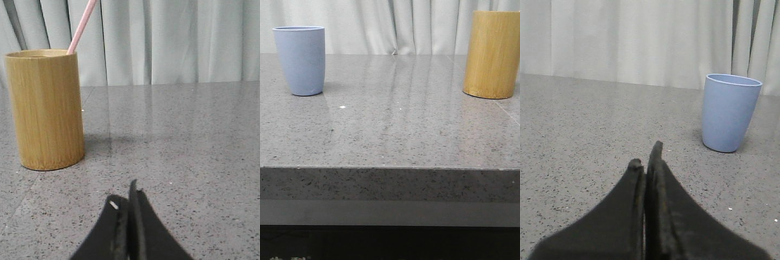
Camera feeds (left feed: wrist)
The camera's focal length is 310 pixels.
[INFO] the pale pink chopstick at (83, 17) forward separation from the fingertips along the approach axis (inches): 10.7
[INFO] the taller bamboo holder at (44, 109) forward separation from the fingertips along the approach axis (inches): 9.0
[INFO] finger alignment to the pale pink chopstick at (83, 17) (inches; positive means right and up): (-1.8, 2.6)
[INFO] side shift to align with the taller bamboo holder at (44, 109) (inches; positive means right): -3.4
